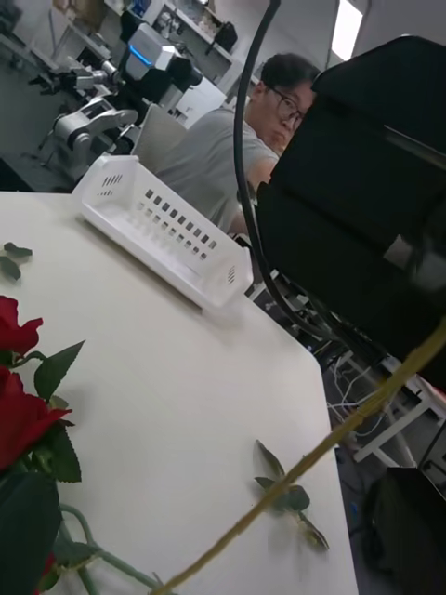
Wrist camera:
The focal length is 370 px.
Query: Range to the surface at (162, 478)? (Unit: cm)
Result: Approx. 35.8 centimetres
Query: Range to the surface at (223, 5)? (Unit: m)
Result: Approx. 5.177 metres
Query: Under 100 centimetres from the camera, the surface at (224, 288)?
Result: Yes
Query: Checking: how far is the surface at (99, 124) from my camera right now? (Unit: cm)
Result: Approx. 196.7 centimetres
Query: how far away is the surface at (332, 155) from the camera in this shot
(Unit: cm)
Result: Approx. 10.6 centimetres
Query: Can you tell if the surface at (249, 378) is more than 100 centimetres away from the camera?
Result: No
